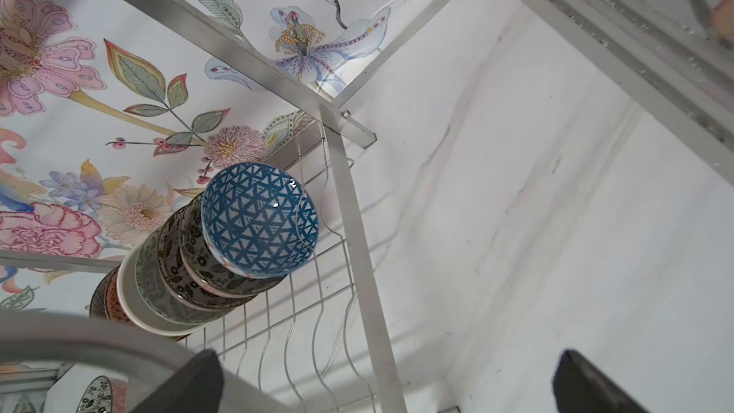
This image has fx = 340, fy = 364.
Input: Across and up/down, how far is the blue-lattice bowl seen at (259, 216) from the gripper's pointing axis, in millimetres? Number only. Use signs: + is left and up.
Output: (124, -107)
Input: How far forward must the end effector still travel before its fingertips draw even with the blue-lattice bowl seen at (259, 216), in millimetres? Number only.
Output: 234
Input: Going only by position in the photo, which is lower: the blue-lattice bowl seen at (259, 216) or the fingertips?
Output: the fingertips
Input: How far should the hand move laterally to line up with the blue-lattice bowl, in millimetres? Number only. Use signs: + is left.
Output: 124
